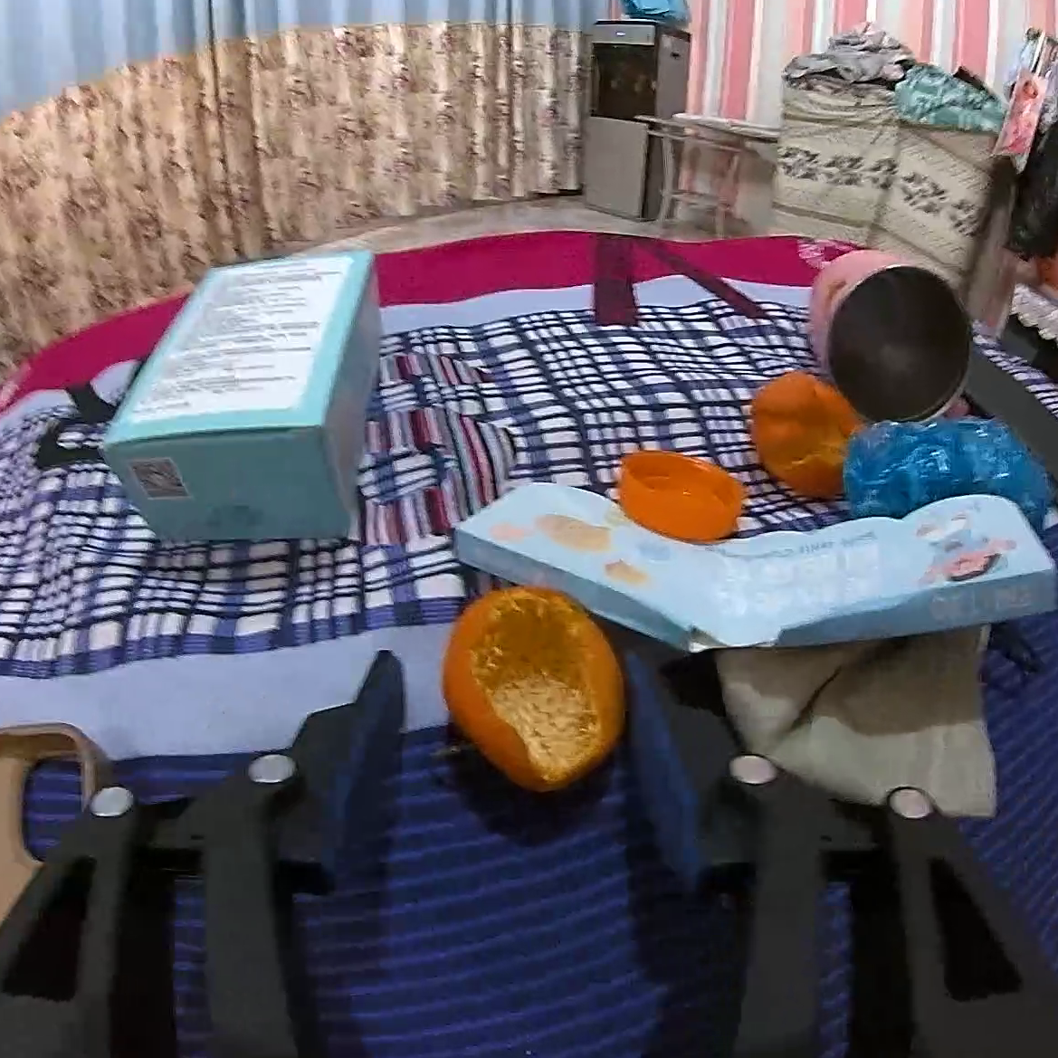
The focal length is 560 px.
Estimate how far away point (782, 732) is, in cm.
10.7
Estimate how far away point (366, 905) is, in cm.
9.1
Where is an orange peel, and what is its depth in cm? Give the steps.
Position in the image: (533, 686)
Endpoints: (463, 611), (606, 760)
Size in pixels = sqrt((606 - 463)^2 + (760 - 611)^2) = 207 px
True size ≈ 4.2 cm
Distance from the camera = focal length * true size / size in pixels = 560 * 4.2 / 207 = 11.4 cm
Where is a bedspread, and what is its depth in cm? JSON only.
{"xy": [510, 929], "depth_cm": 8.9}
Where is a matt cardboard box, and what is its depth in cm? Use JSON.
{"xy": [764, 576], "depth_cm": 12.9}
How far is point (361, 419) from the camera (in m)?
0.18
